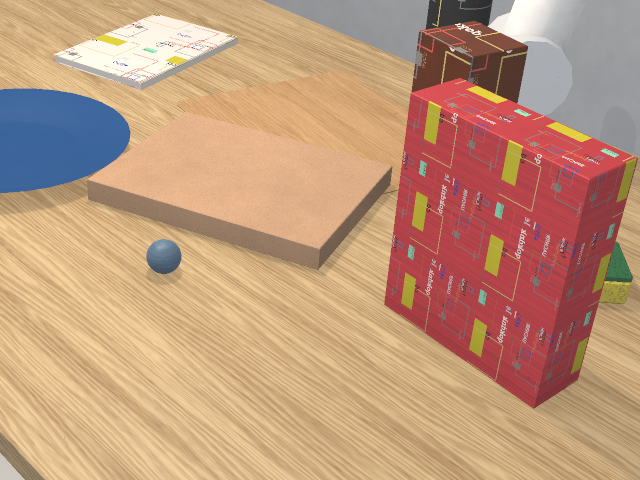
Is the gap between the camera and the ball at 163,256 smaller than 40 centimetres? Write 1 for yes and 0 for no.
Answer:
0
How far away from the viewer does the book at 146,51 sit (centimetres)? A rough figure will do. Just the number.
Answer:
130
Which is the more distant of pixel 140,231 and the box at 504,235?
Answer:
pixel 140,231
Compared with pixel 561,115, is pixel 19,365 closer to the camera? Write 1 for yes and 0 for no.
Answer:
1
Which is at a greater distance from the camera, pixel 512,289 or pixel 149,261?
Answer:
pixel 149,261
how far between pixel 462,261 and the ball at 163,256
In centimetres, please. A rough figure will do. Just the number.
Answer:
27
